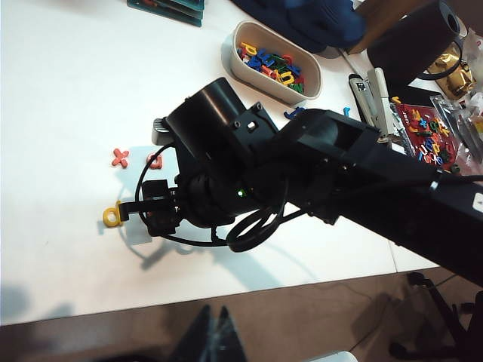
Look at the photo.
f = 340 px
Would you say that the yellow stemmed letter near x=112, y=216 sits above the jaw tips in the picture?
yes

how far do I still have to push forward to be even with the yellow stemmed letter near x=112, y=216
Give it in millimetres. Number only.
296

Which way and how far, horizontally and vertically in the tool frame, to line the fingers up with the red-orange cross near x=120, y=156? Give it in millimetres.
left by 167; down by 116

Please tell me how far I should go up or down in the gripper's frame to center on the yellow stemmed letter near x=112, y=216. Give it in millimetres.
down by 171

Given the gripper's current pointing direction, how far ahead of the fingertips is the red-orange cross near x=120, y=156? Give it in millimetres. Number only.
358

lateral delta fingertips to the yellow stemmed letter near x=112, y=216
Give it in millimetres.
left by 166

